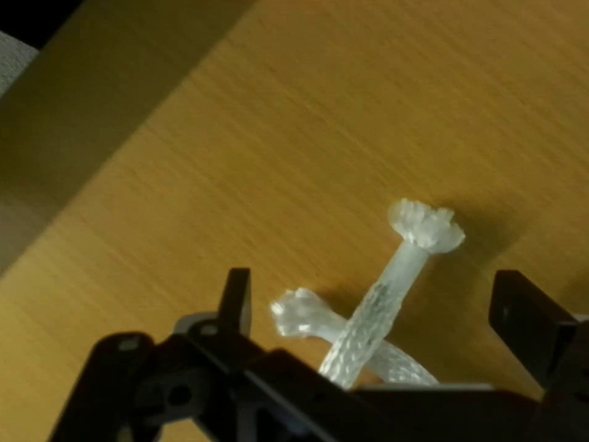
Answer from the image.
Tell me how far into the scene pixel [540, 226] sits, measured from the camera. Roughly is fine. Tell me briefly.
Pixel [540, 226] sits about 18 centimetres away.
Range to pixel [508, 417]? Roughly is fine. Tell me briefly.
9 centimetres, roughly.
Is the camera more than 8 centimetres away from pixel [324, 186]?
Yes
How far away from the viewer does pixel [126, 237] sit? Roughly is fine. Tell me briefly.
20 centimetres, roughly.
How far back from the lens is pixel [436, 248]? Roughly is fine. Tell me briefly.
That's 17 centimetres.
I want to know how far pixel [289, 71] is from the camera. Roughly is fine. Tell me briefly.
19 centimetres or so.
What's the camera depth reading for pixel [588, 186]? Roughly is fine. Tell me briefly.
That's 18 centimetres.
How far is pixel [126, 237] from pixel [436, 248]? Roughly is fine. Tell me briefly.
Approximately 13 centimetres.
